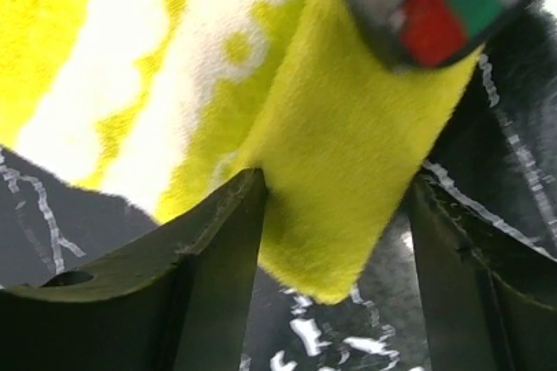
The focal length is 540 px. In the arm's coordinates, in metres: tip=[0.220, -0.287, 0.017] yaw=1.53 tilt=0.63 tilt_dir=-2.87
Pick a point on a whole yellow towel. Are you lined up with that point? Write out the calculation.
Whole yellow towel: at (112, 13)
Spot straight below the gripper: (334, 190)
Error right in the picture ≈ -0.062 m
Error up in the picture ≈ 0.048 m
Picture right, in the arm's axes = (cos(yaw), sin(yaw)) = (cos(1.53), sin(1.53)) = (0.041, 0.999)
Picture up, in the arm's axes = (-sin(yaw), cos(yaw)) = (-0.999, 0.041)
Move = error right × picture right + error up × picture up = -0.062 × (0.041, 0.999) + 0.048 × (-0.999, 0.041) = (-0.050, -0.060) m
New position = tip + move = (0.220, -0.287) + (-0.050, -0.060) = (0.170, -0.347) m
Distance to move = √((-0.050)² + (-0.060)²) = 0.078 m
Lined up (within 0.02 m)? 0.078 ≥ 0.02, so no
